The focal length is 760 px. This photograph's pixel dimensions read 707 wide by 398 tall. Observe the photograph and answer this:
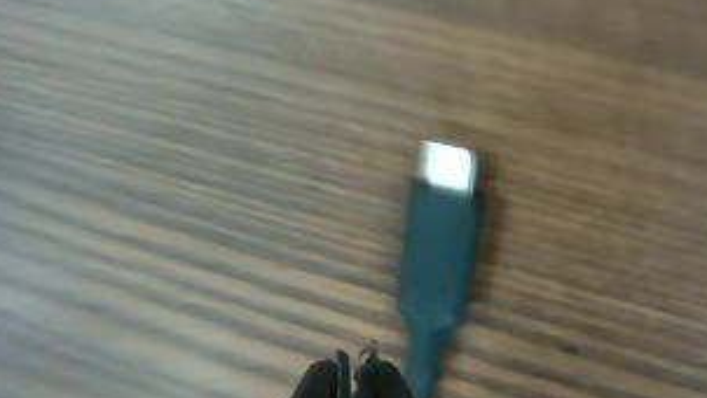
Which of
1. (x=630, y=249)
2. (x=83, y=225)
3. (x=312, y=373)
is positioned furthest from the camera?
(x=83, y=225)

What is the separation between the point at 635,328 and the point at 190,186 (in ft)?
0.246

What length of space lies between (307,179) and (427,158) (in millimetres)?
20

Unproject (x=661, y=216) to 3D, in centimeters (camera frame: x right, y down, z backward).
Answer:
(4.6, 0.2, -11.4)

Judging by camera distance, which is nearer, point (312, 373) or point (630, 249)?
point (312, 373)

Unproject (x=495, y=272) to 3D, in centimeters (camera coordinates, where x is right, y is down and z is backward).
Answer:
(2.2, 1.1, -12.1)

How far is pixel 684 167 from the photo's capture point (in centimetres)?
11.1

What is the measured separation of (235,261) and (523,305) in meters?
0.048

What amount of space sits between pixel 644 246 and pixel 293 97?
0.192 ft

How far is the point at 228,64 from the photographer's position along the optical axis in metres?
0.122

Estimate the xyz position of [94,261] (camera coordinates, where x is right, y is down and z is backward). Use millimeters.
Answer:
(-46, 11, -137)

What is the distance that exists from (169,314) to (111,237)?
0.056 feet

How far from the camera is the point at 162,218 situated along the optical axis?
0.132 meters

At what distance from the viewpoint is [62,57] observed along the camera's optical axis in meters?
0.128

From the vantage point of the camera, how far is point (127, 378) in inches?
5.60

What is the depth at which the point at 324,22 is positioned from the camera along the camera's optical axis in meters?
0.117

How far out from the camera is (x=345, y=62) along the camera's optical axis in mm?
118

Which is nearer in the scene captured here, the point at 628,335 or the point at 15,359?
the point at 628,335

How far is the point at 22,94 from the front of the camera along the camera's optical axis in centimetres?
13.2

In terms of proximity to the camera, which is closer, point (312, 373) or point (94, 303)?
point (312, 373)

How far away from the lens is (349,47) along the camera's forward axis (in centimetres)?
11.7

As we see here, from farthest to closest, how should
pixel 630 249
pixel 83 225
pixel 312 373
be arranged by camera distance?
pixel 83 225
pixel 630 249
pixel 312 373
